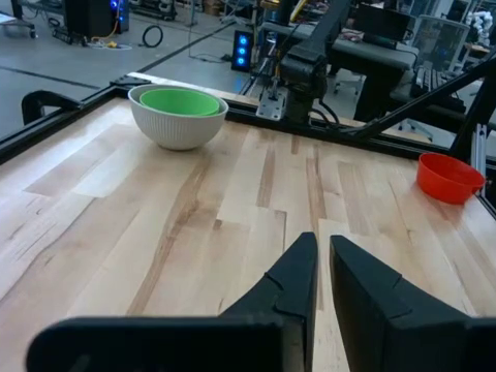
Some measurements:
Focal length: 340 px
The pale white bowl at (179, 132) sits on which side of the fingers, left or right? Confirmed: left.
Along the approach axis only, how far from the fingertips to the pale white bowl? Looks like 38.7 cm.
